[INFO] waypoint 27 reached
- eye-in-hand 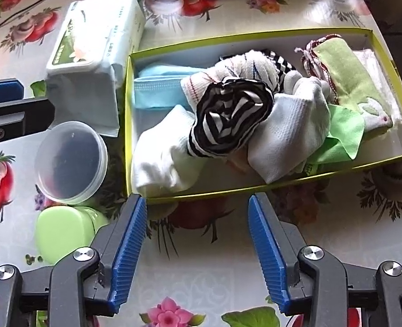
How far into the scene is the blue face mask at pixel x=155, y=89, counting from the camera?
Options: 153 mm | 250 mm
250 mm
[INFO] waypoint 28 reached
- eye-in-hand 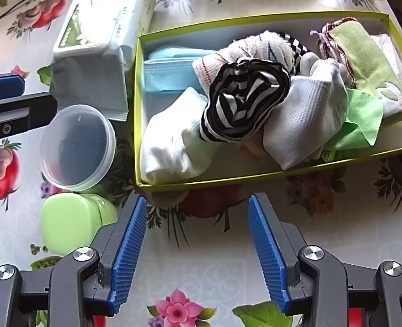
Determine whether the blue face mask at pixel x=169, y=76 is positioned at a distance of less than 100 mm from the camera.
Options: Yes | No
No
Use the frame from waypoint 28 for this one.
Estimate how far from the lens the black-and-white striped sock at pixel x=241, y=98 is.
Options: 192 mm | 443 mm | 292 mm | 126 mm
192 mm
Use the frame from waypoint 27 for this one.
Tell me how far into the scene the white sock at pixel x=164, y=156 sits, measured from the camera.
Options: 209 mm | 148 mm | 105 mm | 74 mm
209 mm
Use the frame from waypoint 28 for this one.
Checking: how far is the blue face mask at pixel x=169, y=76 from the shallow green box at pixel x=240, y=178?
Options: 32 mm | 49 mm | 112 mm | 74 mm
112 mm
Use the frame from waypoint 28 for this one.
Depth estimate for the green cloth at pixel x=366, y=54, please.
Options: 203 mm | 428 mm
203 mm
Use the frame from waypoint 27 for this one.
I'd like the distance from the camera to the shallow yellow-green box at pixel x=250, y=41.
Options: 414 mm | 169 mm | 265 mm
265 mm
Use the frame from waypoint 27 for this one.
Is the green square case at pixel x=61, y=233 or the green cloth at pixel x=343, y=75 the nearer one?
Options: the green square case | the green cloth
the green square case
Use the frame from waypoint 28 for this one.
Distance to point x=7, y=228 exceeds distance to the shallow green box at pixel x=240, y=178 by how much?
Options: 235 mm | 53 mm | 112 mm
53 mm
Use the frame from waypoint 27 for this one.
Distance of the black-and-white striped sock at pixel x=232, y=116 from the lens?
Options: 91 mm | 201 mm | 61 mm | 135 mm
201 mm
